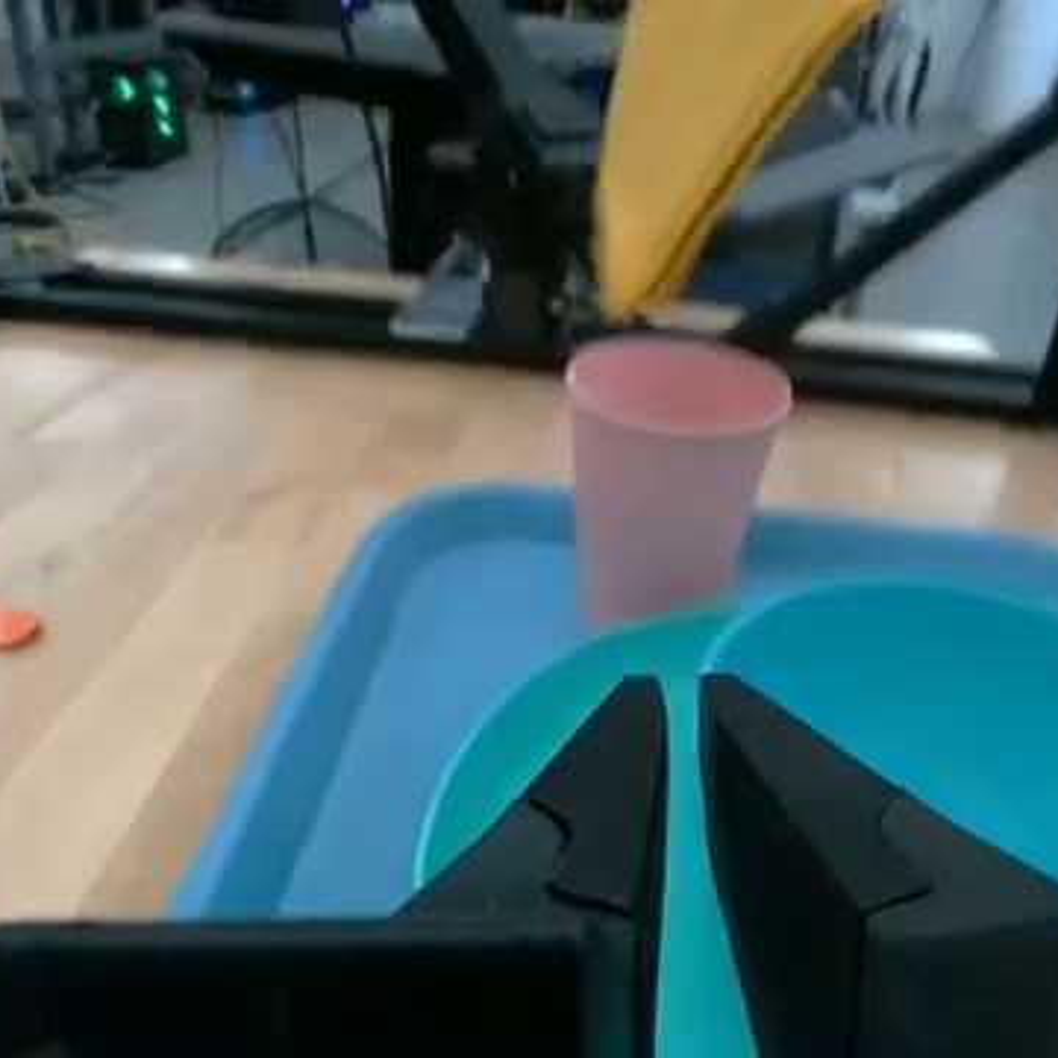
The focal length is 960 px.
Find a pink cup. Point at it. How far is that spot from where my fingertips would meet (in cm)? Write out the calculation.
Where the fingertips would meet: at (671, 705), depth ≈ 11.0 cm
Pink cup: at (677, 398), depth ≈ 37.9 cm
Forward = object depth − fingertip depth = 37.9 − 11.0 = 26.9 cm
Right of the fingertips ≈ 2.7 cm
Down from the fingertips ≈ -7.5 cm
Distance = √(forward² + right² + down²) = √(26.9² + 2.7² + (-7.5)²) = 28.1 cm
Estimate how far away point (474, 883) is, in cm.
6.2
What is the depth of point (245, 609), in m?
0.393
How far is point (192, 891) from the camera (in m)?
0.248
